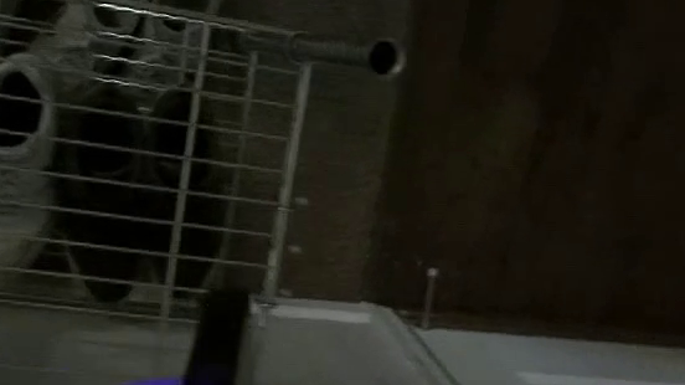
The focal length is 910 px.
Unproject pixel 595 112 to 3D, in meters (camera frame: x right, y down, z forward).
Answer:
(0.388, -0.122, 1.415)

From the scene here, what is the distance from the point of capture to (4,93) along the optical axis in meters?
1.070

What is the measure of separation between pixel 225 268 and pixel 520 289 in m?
0.482

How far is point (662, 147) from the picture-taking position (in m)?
1.446

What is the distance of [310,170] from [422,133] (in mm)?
177

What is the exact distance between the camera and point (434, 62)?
1.353m

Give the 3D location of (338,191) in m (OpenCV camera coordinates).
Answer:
(-0.007, 0.000, 1.359)

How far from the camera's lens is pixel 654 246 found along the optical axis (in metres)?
1.475

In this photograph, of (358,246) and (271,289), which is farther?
(358,246)

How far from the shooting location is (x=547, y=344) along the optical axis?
55.55 inches

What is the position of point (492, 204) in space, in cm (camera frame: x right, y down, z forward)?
(23.0, 1.9, 141.0)

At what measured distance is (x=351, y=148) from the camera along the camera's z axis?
1.353 m

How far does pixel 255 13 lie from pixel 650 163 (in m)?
0.662

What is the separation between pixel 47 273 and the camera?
1.143 meters

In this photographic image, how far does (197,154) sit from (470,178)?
1.450 feet

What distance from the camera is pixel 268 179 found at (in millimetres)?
1308

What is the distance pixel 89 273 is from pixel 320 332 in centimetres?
33.3

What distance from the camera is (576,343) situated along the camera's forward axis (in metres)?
1.431

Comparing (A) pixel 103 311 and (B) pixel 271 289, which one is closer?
(B) pixel 271 289

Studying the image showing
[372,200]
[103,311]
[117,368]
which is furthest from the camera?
[372,200]

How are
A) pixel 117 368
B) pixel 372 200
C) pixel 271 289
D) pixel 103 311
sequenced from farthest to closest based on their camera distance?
pixel 372 200, pixel 103 311, pixel 117 368, pixel 271 289

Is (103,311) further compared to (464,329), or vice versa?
(464,329)

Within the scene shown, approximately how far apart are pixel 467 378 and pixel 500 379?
0.154ft
